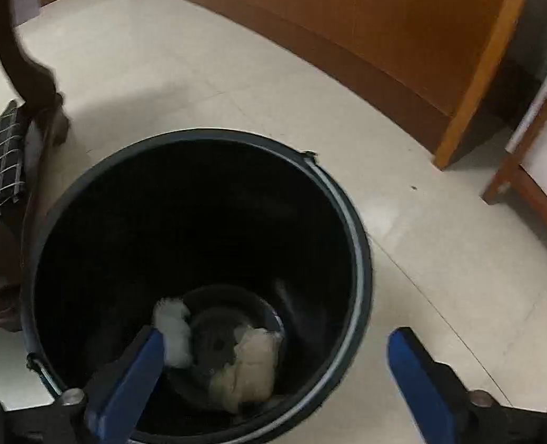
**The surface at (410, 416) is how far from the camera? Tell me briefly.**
Approximately 33.6 cm.

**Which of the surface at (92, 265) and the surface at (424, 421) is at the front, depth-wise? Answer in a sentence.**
I'd say the surface at (424, 421).

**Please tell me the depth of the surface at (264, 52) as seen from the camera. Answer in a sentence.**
The surface at (264, 52) sits about 84.6 cm away.

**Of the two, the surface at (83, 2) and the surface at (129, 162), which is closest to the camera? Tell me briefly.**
The surface at (129, 162), it seems.

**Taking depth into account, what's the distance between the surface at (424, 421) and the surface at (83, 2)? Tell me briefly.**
Close to 240.6 cm.

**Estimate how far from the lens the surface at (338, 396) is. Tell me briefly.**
Looks like 35.5 cm.

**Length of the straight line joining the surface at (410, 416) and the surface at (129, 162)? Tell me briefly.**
Just about 43.3 cm.

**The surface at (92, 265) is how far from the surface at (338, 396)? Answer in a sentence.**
The distance is about 31.8 cm.

